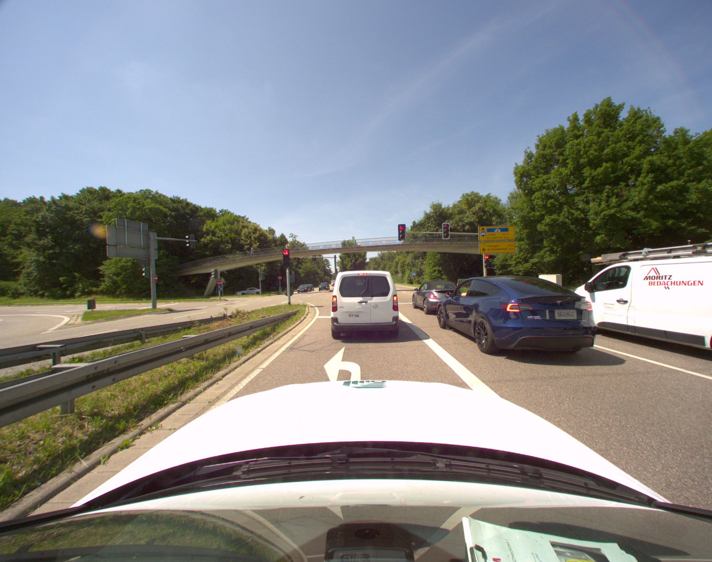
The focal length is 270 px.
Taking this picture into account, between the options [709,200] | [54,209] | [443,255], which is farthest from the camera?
[54,209]

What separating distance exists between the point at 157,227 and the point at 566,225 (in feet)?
193

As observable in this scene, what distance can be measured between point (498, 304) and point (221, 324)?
28.0ft

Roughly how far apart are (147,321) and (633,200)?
92.9 ft

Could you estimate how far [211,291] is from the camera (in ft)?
156

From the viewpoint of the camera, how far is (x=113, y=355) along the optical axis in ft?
18.3

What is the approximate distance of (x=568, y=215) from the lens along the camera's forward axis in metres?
19.9

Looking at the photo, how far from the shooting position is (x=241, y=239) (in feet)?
192

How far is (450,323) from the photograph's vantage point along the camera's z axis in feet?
27.1

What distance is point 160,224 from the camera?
1941 inches

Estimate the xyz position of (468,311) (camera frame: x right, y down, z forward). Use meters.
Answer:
(2.55, 0.75, 6.29)

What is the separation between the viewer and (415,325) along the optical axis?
8.92 metres

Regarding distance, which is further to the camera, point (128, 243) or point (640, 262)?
point (128, 243)

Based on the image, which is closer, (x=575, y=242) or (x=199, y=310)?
(x=199, y=310)

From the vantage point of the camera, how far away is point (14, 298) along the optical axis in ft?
152

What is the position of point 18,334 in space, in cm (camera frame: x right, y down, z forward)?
(-1510, 240, 1173)

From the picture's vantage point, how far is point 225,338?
5.47 m

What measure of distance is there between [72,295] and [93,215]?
14.2 metres

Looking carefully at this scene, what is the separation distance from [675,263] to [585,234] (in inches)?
732

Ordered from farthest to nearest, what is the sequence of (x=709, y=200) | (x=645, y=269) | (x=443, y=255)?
(x=443, y=255)
(x=709, y=200)
(x=645, y=269)

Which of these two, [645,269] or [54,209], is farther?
[54,209]

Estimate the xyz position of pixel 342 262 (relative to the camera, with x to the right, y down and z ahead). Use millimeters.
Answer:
(-3394, -3011, 48899)

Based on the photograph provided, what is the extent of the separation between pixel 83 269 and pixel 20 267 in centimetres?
1771
